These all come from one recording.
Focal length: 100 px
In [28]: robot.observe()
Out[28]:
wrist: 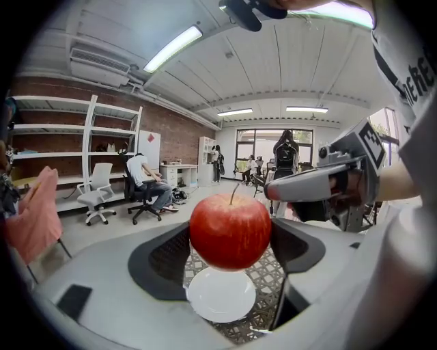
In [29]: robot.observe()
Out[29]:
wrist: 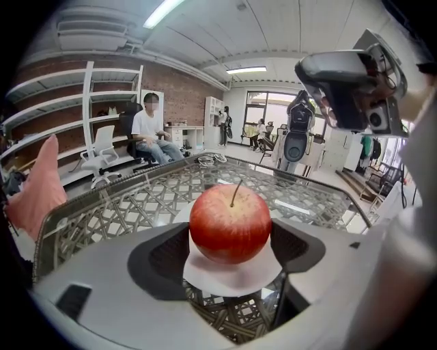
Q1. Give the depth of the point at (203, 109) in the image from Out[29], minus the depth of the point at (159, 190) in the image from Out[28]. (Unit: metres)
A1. 1.88 metres

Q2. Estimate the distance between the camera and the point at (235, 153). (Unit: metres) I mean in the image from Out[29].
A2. 3.05 metres

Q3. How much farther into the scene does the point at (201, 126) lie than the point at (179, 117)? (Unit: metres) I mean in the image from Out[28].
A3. 0.98 metres

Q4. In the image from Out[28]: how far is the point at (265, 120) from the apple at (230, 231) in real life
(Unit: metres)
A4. 4.43 metres

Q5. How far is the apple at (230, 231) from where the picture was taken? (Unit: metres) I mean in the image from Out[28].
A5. 0.10 metres

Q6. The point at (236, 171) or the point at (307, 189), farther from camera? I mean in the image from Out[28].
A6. the point at (236, 171)

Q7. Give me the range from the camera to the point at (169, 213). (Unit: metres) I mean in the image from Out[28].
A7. 1.44 metres

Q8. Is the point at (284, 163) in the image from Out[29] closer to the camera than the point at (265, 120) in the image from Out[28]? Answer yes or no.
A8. yes

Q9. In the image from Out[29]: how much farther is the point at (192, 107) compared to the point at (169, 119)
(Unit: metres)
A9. 0.48 metres

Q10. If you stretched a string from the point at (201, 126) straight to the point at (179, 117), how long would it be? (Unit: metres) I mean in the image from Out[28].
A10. 1.11 metres

